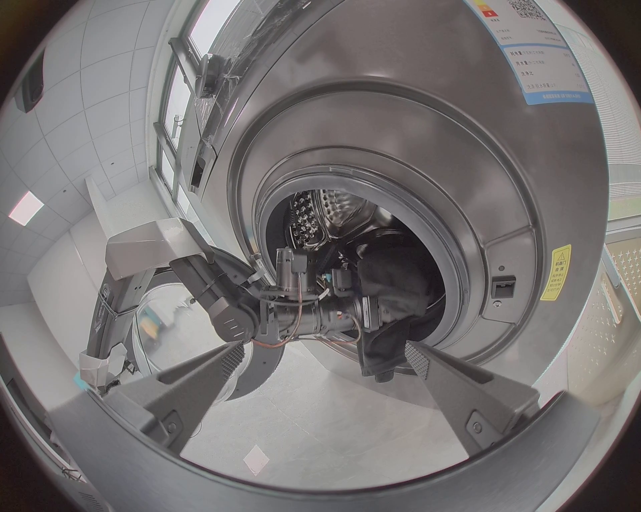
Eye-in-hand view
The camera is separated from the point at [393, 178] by 12cm.
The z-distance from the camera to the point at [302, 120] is 13cm.
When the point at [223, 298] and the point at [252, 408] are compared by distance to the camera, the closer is the point at [223, 298].
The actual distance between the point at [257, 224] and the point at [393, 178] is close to 22cm.
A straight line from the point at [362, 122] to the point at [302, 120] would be 5cm long.
